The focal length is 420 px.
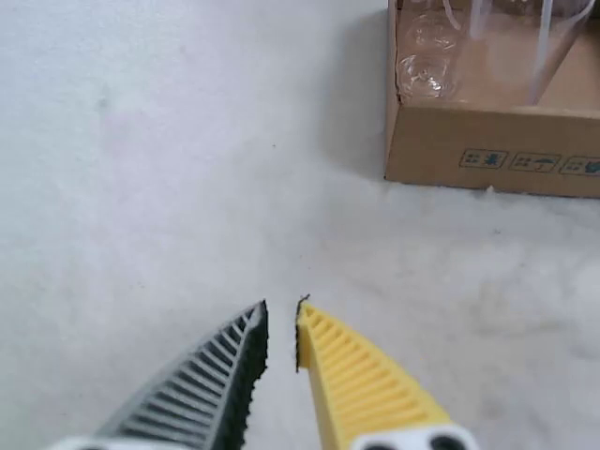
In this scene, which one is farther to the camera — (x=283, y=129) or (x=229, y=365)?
(x=283, y=129)

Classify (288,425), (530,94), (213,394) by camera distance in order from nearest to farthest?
(213,394)
(288,425)
(530,94)

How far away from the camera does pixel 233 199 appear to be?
0.22 meters

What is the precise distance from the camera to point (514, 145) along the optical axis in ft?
0.61

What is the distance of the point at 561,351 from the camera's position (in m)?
0.17

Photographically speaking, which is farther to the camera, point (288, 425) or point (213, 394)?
point (288, 425)

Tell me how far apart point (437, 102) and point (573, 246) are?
9.2cm

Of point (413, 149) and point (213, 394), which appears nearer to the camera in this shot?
point (213, 394)

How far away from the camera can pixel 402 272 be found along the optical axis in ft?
0.64

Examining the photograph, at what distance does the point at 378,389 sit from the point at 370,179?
0.460ft

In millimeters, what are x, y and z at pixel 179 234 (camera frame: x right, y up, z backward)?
(-61, -4, -213)

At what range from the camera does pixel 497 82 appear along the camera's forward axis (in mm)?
241

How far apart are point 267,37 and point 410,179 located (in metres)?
0.15

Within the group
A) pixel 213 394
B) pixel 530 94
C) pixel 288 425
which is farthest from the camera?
pixel 530 94

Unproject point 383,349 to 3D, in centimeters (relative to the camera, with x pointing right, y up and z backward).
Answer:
(3.4, -5.1, -17.6)

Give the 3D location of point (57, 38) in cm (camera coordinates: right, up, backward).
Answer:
(-17.4, 13.4, -30.2)

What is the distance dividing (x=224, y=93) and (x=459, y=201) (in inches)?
6.09

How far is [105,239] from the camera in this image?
0.703ft

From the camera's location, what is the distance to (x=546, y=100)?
0.780 ft

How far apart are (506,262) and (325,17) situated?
20.7 centimetres

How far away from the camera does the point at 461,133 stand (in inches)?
7.31

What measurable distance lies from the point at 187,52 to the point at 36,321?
190 millimetres

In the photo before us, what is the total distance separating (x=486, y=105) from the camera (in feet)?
0.57
